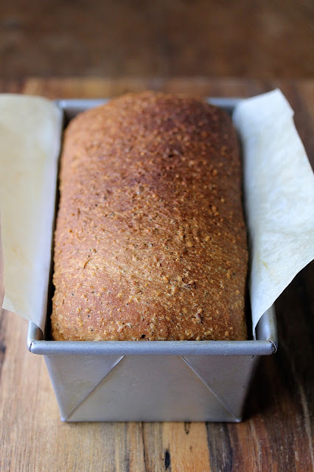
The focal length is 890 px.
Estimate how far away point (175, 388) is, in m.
0.481
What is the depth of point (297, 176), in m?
0.546
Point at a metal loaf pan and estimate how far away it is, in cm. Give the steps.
Location: (151, 363)
Edge pixels: (29, 324), (242, 401)
Size in pixels = sqrt((242 - 29)**2 + (401 - 324)**2) = 226 px
True size ~ 12.0 cm
Depth = focal length * true size / size in pixels = 890 * 12.0 / 226 = 47.3 cm
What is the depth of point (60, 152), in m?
0.602
